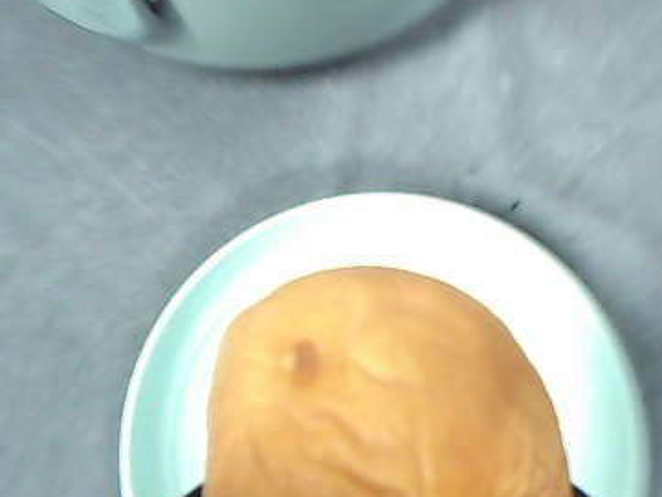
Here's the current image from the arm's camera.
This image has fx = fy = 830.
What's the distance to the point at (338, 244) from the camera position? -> 34.7 centimeters
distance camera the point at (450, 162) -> 36.6 centimeters
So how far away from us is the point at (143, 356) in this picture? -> 33.0 centimeters
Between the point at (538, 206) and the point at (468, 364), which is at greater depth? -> The point at (538, 206)
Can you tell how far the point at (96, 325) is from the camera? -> 36.1 centimeters
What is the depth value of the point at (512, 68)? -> 37.4 centimeters
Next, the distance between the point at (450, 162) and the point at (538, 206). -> 4.3 centimeters
